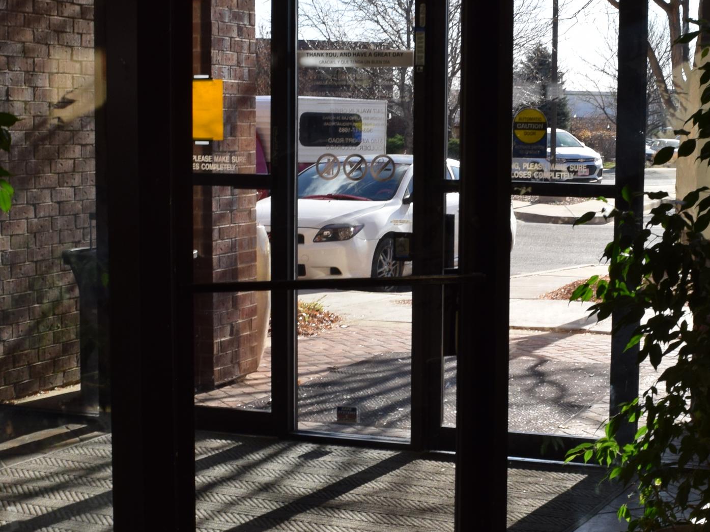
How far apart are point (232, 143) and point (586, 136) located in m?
1.05

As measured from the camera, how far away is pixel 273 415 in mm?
3809

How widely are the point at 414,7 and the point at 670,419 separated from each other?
52.4 inches

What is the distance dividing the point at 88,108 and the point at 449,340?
1164 millimetres

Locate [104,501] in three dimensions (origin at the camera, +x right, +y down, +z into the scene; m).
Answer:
(-0.65, 0.62, 3.76)

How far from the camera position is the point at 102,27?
3.66 meters

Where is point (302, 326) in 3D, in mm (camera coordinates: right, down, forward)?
(-141, 168, 3885)

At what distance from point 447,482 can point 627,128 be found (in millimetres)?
1161

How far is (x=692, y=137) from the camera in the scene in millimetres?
4059

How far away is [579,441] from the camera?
13.7ft

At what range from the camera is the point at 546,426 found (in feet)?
13.6

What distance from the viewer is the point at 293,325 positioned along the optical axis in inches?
153

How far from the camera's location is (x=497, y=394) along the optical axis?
3.97 meters

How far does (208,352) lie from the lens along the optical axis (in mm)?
3790

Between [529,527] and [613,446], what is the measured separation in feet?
1.13

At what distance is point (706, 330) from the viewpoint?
372cm

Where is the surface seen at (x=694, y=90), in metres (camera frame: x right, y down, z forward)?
(1.01, -0.52, 4.13)

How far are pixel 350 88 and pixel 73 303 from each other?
0.94m
